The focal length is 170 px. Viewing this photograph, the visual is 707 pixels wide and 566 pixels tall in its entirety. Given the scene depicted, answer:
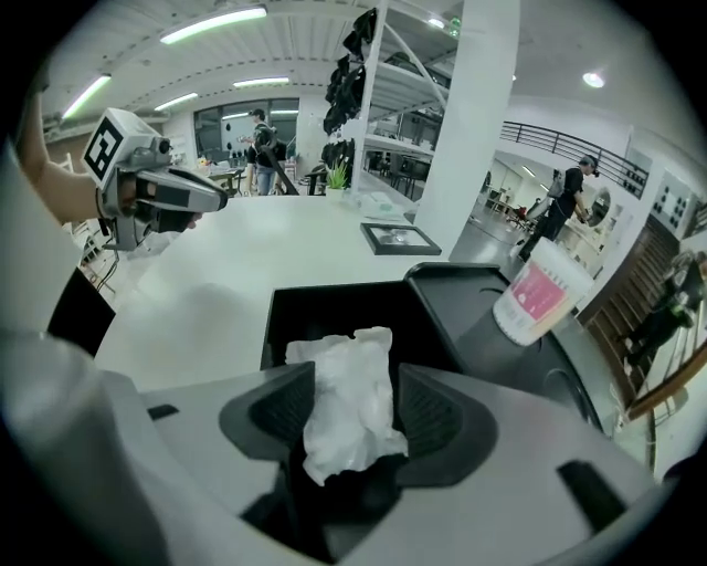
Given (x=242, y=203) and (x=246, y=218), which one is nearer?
(x=246, y=218)

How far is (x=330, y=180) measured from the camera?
0.46 metres

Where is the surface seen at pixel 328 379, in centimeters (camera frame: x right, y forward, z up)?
(-2.0, 10.5, -6.6)

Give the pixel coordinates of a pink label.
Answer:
(538,291)

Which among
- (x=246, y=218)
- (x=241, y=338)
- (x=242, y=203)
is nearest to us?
(x=241, y=338)

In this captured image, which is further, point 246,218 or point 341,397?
point 246,218

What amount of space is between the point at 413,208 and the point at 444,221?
0.930 ft

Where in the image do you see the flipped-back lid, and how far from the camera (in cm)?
(474, 322), 11.8 cm

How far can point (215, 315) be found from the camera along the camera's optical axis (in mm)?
165

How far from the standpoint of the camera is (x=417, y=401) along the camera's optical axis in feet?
0.24

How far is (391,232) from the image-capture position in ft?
1.18

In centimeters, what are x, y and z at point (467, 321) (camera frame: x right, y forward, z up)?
(8.9, 11.8, -3.0)

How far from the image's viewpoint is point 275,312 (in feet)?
0.41

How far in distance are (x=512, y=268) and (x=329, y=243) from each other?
7.986 ft

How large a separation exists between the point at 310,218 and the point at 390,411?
1.341 ft

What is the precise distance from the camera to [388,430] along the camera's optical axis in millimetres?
86

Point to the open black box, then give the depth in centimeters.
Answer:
(330, 293), 14.0 centimeters

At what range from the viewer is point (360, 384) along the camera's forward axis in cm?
10.8

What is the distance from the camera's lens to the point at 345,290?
0.463ft

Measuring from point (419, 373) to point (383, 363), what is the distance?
1.89 inches

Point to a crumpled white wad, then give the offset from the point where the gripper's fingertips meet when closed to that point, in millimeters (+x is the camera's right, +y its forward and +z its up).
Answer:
[349,380], offset (2, 1, -15)
